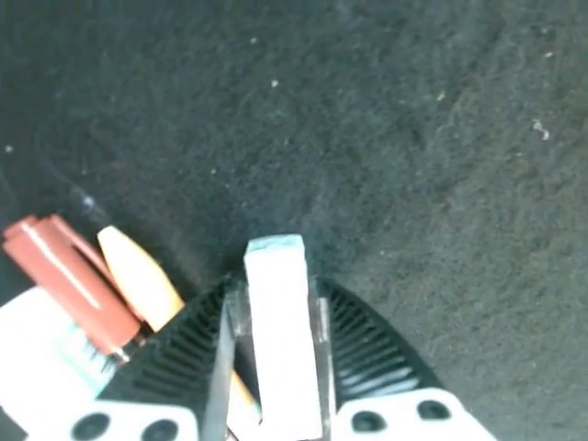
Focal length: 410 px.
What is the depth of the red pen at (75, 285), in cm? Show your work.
Real size ≈ 1.7 cm
Edge pixels: (58, 302), (102, 260)
Apparent size = √((102 - 58)² + (302 - 260)²) = 61 px
Depth = focal length · real size / apparent size = 410 · 1.7 / 61 = 11.4 cm
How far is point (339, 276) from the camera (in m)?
0.138
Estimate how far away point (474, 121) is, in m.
0.126
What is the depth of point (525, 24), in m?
0.119
